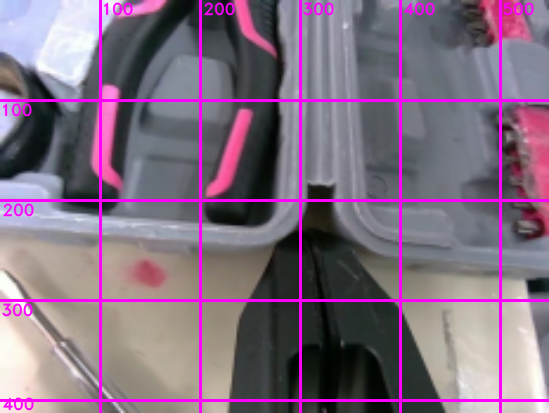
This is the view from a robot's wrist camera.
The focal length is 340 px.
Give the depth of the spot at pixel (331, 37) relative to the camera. ~10.3 centimetres.
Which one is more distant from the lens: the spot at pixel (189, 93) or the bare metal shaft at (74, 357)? The spot at pixel (189, 93).
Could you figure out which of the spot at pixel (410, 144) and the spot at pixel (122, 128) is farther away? The spot at pixel (410, 144).
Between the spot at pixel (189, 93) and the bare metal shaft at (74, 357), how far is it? ~8.1 centimetres.
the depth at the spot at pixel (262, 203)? ~8.9 centimetres.
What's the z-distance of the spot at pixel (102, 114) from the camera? ~8.5 centimetres.
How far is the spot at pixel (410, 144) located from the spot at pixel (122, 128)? ~8.7 centimetres.
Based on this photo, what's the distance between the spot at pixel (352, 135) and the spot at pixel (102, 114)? ~6.4 centimetres.
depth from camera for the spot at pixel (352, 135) ~9.1 centimetres.
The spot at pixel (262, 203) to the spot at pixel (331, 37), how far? ~5.6 centimetres.
